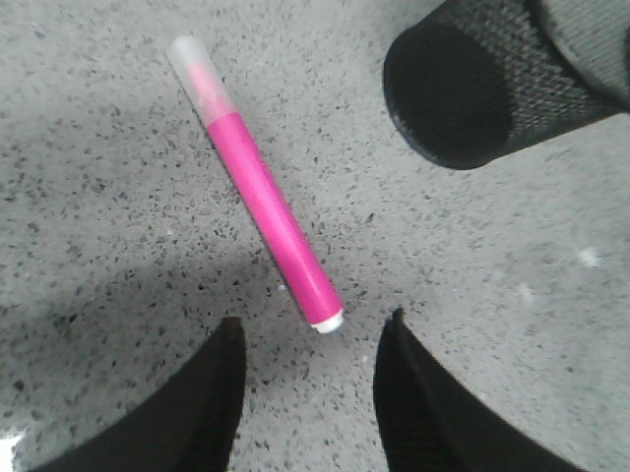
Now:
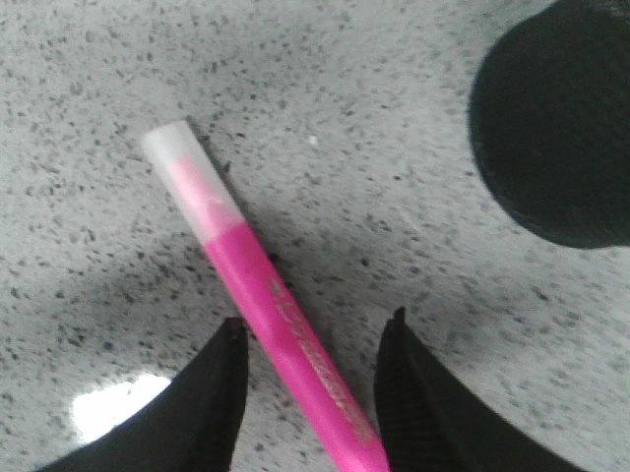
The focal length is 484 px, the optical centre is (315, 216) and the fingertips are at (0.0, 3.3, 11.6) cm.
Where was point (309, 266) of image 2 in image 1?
[278, 157]
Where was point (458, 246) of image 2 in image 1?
[375, 157]
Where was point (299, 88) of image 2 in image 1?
[275, 37]
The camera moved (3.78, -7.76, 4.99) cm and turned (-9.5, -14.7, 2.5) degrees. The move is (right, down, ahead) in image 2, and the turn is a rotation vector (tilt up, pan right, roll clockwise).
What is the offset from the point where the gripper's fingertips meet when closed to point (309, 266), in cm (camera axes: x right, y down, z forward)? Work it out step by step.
Match in image 1: (278, 157)
Lens distortion: small
With the camera's turn undone = (278, 157) rotated by (9.5, 14.7, -2.5) degrees = (400, 70)
Parallax in y = 70 - 266 = -196 px
Pixels from centre = 70 - 216 = -146 px
Depth = (focal length * move down - pixels from centre * move ahead) / parallax = (484 * (-7.76) - (-146) * 4.99) / (-196) = (-3755.84 - (-728.54)) / (-196) = -3027.3 / (-196) = 15.4 cm
Right of the camera = (x - centre x) * depth / focal length = (309 - 315) * 15.4 / 484 = -0.2 cm
Down from the camera = (y - centre y) * depth / focal length = (266 - 216) * 15.4 / 484 = 1.6 cm
Offset = (right, down, depth) - fingertips = (-0.2, 1.6, 15.4) - (0.0, 3.3, 11.6) = (-0.2, -1.7, 3.8) cm
If I closed now, would that point be between the fingertips? no
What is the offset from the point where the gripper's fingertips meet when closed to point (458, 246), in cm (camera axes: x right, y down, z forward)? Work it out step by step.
Match in image 1: (375, 157)
Lens distortion: small
With the camera's turn undone = (375, 157) rotated by (9.5, 14.7, -2.5) degrees = (509, 60)
Parallax in y = 60 - 246 = -186 px
Pixels from centre = 60 - 216 = -156 px
Depth = (focal length * move down - pixels from centre * move ahead) / parallax = (484 * (-7.76) - (-156) * 4.99) / (-186) = (-3755.84 - (-778.44)) / (-186) = -2977.4 / (-186) = 16.0 cm
Right of the camera = (x - centre x) * depth / focal length = (458 - 315) * 16.0 / 484 = 4.7 cm
Down from the camera = (y - centre y) * depth / focal length = (246 - 216) * 16.0 / 484 = 1.0 cm
Offset = (right, down, depth) - fingertips = (4.7, 1.0, 16.0) - (0.0, 3.3, 11.6) = (4.7, -2.3, 4.4) cm
If I closed now, would that point be between the fingertips? no
